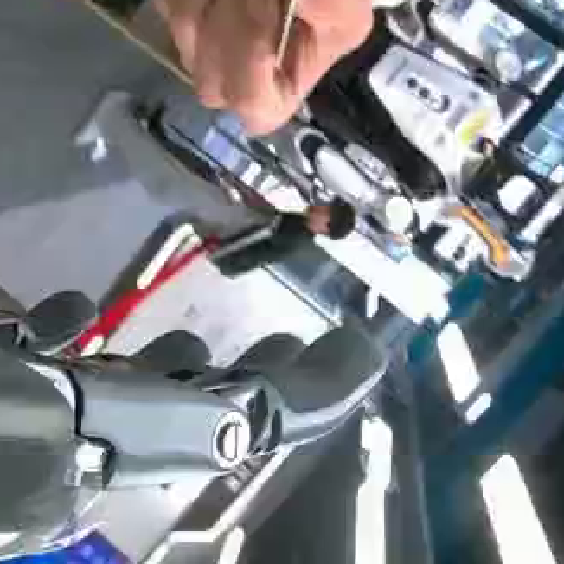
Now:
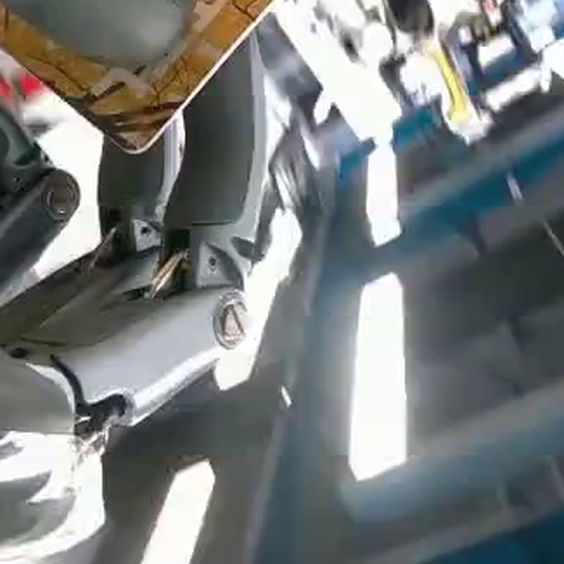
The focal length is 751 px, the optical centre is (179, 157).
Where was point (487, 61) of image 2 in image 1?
[512, 205]
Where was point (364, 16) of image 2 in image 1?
[378, 191]
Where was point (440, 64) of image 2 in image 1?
[467, 219]
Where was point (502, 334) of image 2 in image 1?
out of view
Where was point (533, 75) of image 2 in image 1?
[557, 201]
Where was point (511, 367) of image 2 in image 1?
out of view
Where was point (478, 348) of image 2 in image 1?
out of view
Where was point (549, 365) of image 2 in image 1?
out of view
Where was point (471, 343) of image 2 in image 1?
out of view
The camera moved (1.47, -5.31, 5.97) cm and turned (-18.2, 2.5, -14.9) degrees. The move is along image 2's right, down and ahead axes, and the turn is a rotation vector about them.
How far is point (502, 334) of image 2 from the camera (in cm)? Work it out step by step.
Match in image 1: out of view, so can't triangulate
Depth by eye ≈ 331.6 cm
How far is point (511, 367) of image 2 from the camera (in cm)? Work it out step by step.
Match in image 1: out of view, so can't triangulate
Depth by eye ≈ 311.4 cm
